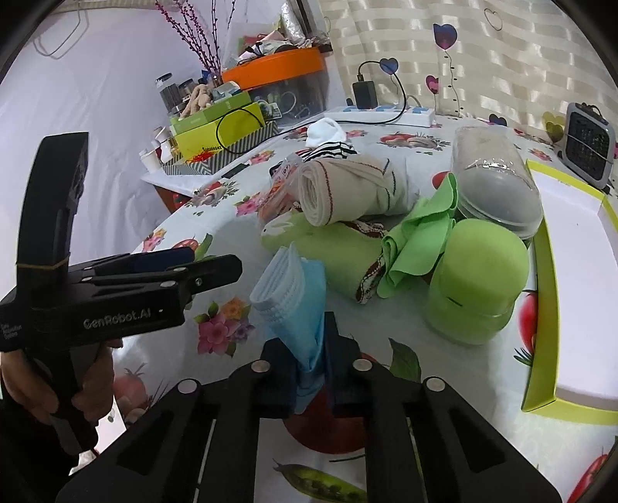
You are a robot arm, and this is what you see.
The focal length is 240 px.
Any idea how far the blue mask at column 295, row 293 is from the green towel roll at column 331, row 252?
Around 7.4 centimetres
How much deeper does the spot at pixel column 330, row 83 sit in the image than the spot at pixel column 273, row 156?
Around 15.6 centimetres
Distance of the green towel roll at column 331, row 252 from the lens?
Around 16.0 centimetres
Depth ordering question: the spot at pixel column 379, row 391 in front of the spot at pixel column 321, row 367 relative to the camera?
Yes
